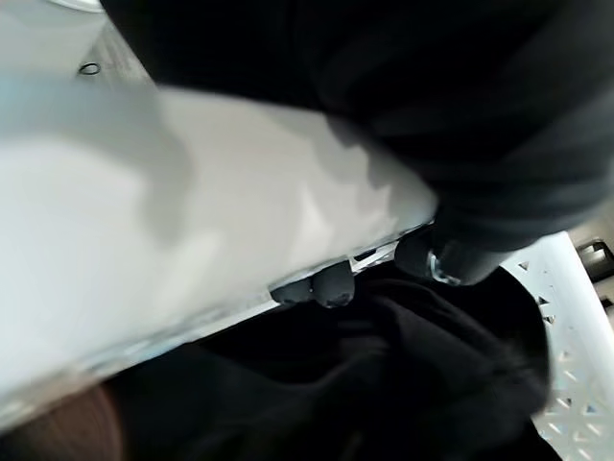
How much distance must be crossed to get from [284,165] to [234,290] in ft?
0.156

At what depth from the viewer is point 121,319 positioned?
0.086 metres

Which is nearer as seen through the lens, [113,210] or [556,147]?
[556,147]

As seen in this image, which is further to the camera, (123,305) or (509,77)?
(123,305)

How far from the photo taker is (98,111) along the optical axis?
7.3 centimetres

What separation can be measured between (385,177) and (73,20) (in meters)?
0.677

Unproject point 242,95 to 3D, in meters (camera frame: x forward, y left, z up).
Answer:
(0.063, 0.015, 0.032)

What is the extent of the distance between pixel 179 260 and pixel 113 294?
1.9cm

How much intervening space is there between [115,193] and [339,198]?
0.057 metres

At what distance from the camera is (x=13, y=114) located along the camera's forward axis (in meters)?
0.068

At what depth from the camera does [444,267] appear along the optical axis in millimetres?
95

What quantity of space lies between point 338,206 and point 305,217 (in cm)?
1.7

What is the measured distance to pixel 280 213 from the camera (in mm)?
96

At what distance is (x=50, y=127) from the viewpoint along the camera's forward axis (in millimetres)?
71

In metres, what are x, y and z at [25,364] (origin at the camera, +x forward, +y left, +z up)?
(0.079, 0.076, -0.031)

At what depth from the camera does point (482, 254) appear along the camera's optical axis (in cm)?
8.6

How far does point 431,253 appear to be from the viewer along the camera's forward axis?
97 mm

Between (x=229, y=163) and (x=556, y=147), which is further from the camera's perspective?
(x=229, y=163)

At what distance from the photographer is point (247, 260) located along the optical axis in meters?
0.096

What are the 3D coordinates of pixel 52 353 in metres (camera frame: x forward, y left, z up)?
(0.081, 0.071, -0.029)

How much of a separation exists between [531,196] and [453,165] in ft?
0.058
